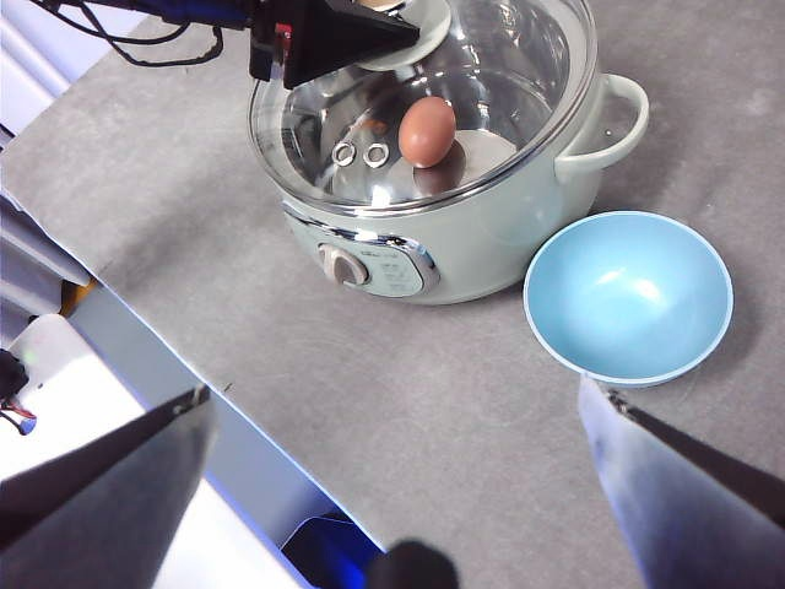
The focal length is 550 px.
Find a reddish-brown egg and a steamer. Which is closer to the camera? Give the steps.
Reddish-brown egg: pixel (426, 131), depth ≈ 41.4 cm
Steamer: pixel (491, 233), depth ≈ 34.4 cm
Comparison: 34.4 < 41.4
Answer: steamer
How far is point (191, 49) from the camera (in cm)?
70.4
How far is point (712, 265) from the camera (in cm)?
33.7
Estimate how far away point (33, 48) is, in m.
1.161
